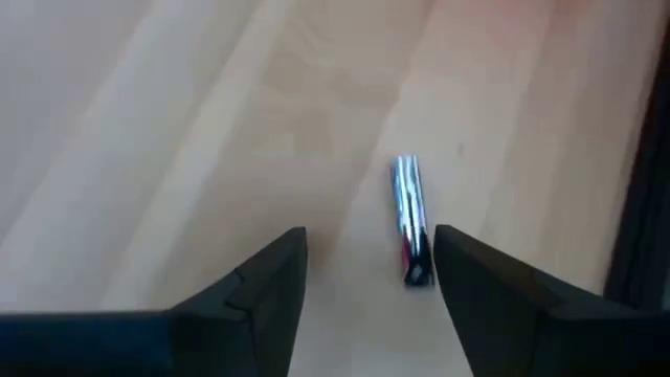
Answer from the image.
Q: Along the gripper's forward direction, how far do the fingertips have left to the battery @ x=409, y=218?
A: 1.2cm
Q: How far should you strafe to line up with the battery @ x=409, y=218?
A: 1.6cm to the right
